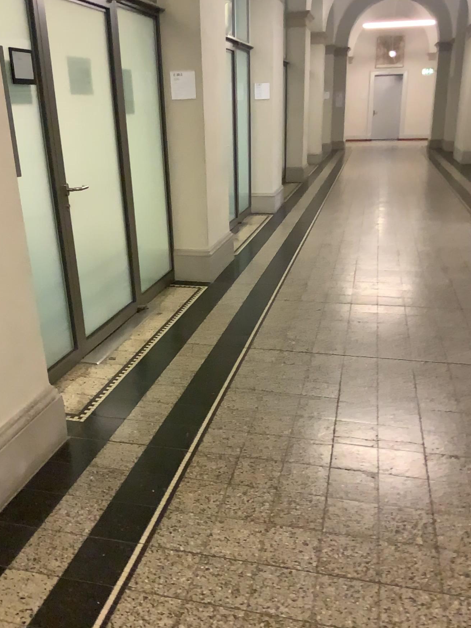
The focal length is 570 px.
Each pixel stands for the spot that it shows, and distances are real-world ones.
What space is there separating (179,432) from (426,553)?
48.7 inches

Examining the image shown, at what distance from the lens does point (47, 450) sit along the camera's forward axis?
2.56m

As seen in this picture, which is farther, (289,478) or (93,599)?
(289,478)

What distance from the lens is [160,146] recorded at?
4.86 meters

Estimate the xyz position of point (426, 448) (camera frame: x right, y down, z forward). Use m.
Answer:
(0.86, 0.61, 2.58)

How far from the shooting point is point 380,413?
288 centimetres

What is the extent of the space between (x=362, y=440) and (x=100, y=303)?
207 centimetres

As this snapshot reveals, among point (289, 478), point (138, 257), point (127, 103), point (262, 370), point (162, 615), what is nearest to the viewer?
point (162, 615)

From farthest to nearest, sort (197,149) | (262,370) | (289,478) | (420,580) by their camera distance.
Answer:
(197,149)
(262,370)
(289,478)
(420,580)

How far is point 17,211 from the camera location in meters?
2.27

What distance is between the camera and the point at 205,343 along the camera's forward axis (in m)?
3.80

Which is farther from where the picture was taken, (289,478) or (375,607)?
(289,478)

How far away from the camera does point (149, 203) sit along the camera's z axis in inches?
184

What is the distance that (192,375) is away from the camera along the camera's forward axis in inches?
131

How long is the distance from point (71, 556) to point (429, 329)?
2.79 m

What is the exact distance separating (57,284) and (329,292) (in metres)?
2.31

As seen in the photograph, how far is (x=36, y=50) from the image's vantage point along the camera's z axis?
2.83m

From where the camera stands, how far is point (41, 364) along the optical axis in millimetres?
2565

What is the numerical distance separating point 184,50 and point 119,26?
83 centimetres

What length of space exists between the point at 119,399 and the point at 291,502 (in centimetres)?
121

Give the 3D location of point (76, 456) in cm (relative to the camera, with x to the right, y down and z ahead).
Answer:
(-72, 65, 257)

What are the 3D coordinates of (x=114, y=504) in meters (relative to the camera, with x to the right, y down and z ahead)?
(-0.48, 0.76, 2.24)

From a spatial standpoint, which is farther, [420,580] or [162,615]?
[420,580]
